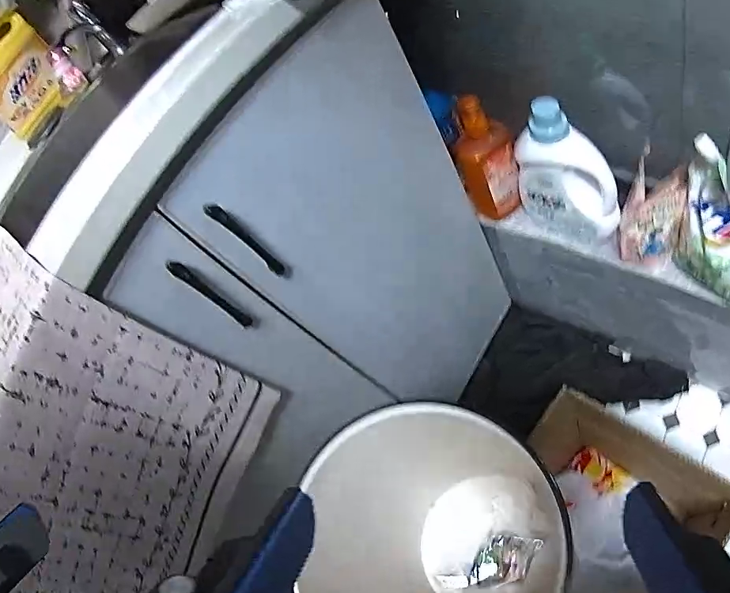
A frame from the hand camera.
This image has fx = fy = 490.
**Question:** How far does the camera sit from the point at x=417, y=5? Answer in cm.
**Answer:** 64.1 cm.

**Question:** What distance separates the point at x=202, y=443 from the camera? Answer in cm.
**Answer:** 48.0 cm.

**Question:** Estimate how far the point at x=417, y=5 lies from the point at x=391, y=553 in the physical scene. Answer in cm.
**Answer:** 74.8 cm.

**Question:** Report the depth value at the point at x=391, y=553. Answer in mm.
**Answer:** 500 mm.

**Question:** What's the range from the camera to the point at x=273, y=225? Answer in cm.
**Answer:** 50.3 cm.

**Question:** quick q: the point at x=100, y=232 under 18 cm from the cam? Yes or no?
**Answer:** No.

